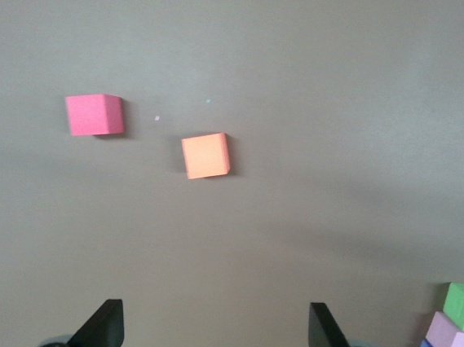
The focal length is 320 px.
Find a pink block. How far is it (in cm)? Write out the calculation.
Position in the image: (95, 114)
Edge pixels: (68, 117), (122, 112)
Size in the image = √((122 − 68)² + (117 − 112)²) = 54 px
True size ≈ 8.2 cm
Depth = focal length × true size ÷ size in the image = 320 × 8.2 ÷ 54 = 48.6 cm
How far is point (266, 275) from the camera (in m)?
0.589
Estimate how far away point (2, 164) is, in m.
0.570
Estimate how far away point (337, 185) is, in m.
0.544
